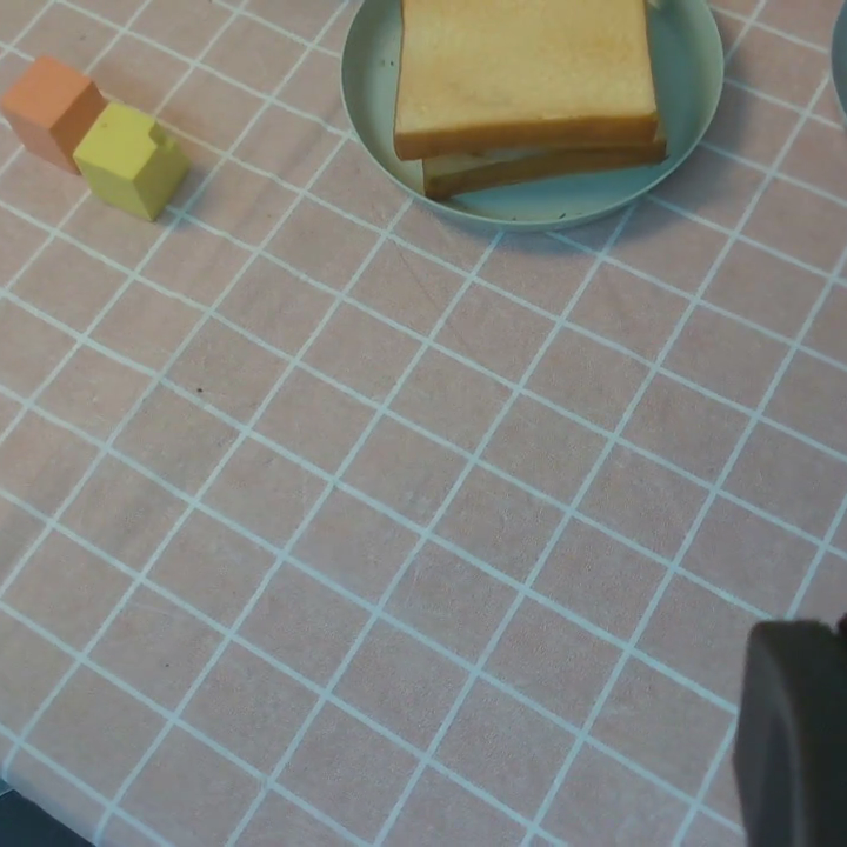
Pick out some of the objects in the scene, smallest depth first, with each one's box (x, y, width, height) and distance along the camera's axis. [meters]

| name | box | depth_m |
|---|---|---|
| sandwich bread slice | [394, 0, 266, 160] | 0.492 |
| yellow block | [73, 102, 116, 119] | 0.507 |
| sandwich bread slice | [421, 133, 246, 67] | 0.512 |
| orange block | [1, 56, 106, 118] | 0.515 |
| green plate | [341, 0, 382, 231] | 0.546 |

